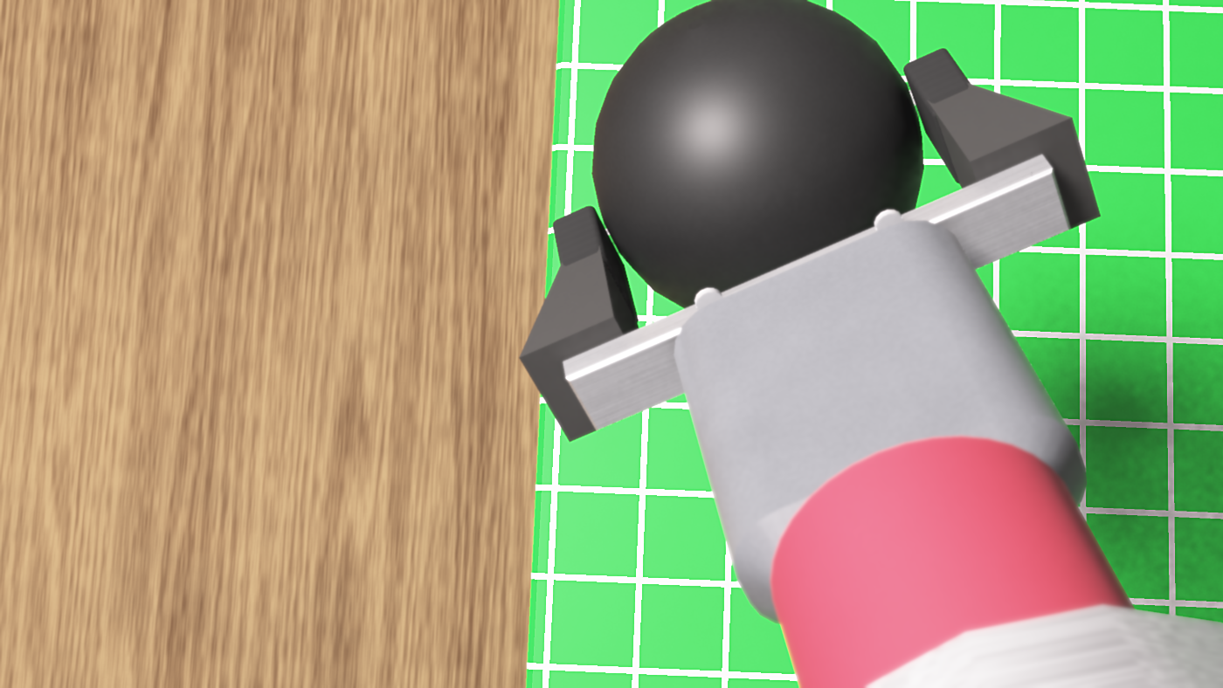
Prompt: Give the depth of the spot at pixel x=487, y=642 relative to the camera. Answer in a sentence.
Response: The spot at pixel x=487, y=642 has a depth from the camera of 1252 mm.

Prompt: Straight-line distance, the ball at x=750, y=143 to the spot at pixel x=487, y=642? Answer in a sentence.
Response: The vector from the ball at x=750, y=143 to the spot at pixel x=487, y=642 has a length of 997 mm.

Prompt: Along the optical axis, what's the offset from the spot at pixel x=961, y=672 to the ball at x=750, y=143? Answer in a sentence.
Response: The depth of the ball at x=750, y=143 minus the depth of the spot at pixel x=961, y=672 comes out to 124 mm.

